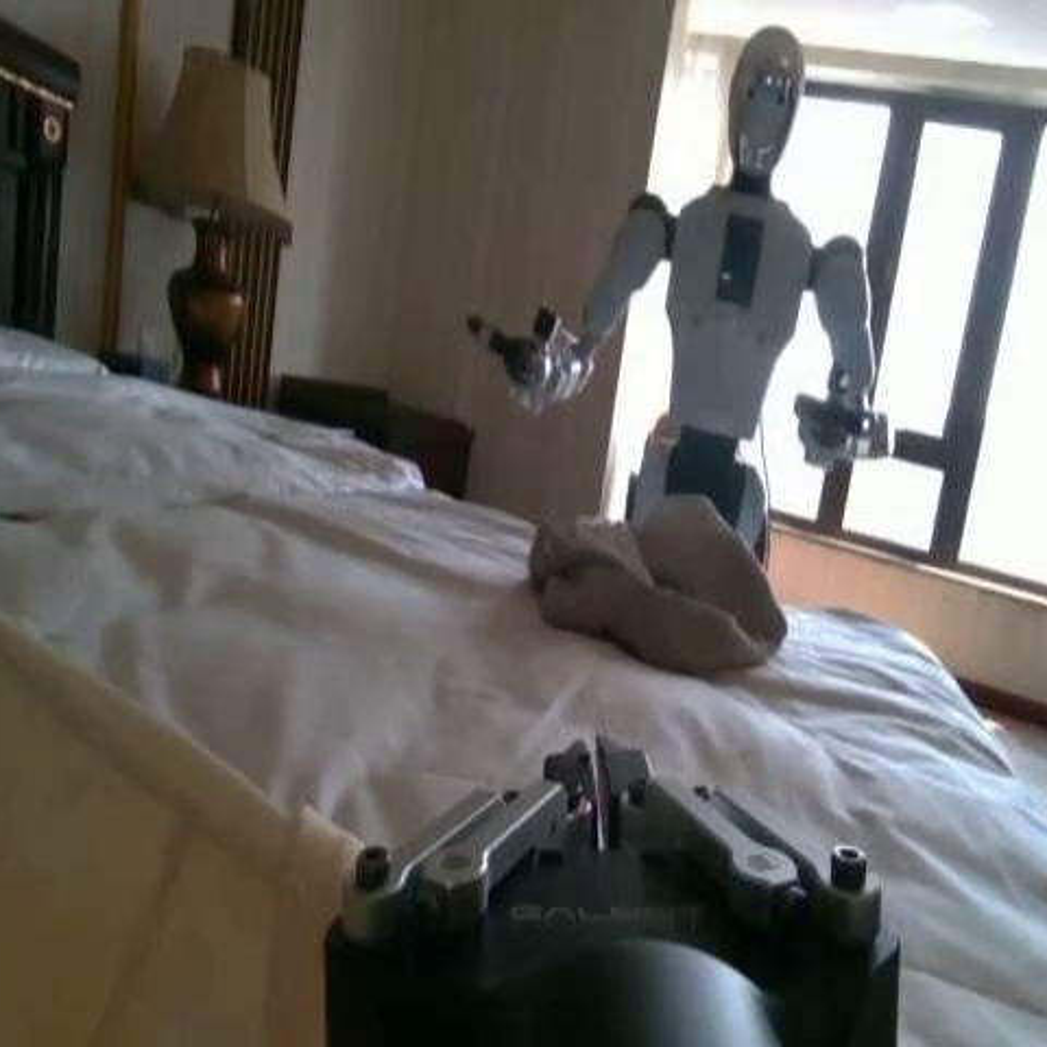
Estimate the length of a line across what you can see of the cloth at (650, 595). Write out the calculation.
Physical size ≈ 28.8 cm
Edges: (546, 619), (759, 571)
Size in pixels = sqrt((759 - 546)^2 + (619 - 571)^2) = 218 px
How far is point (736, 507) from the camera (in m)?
1.51
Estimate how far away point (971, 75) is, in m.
3.65
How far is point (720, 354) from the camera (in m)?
1.48
